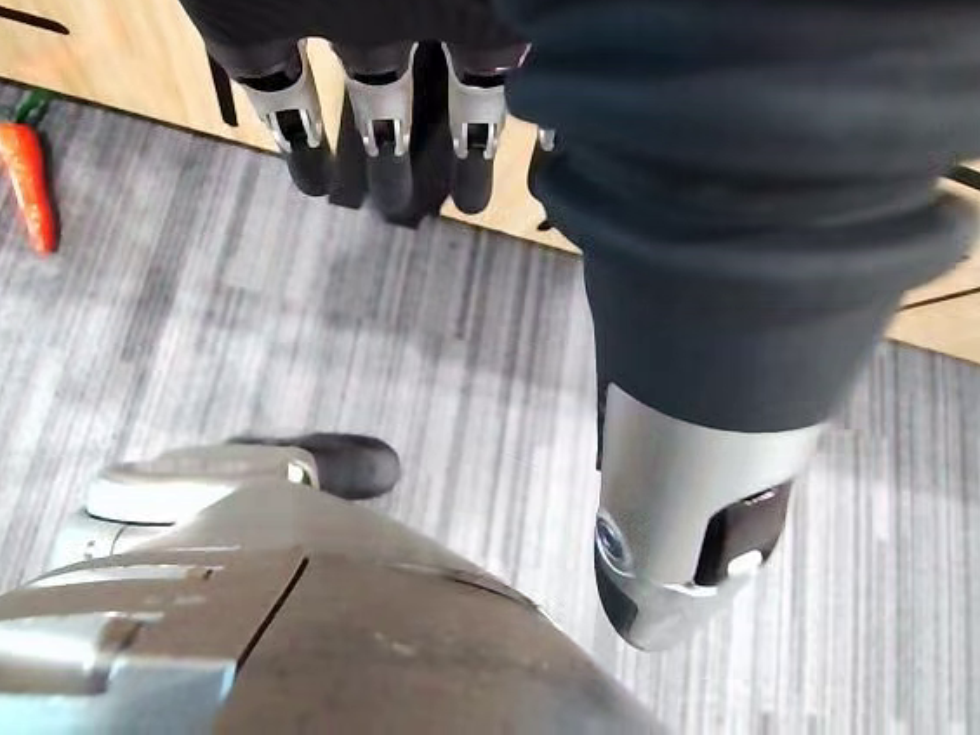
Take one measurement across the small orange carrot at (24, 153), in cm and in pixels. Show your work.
Actual span: about 17.5 cm
Edges: (22, 100), (30, 244)
Span in pixels = sqrt((30 - 22)^2 + (244 - 100)^2) = 144 px
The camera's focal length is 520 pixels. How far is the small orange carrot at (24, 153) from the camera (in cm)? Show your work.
Depth = focal length * actual span / span in pixels = 520 * 17.5 / 144 = 63.2 cm
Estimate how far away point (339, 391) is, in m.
0.615
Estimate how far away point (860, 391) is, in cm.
77.8
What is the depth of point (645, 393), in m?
0.078
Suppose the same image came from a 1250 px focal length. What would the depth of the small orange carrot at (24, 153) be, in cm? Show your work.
Depth = focal length * actual span / span in pixels = 1250 * 17.5 / 144 = 151.9 cm
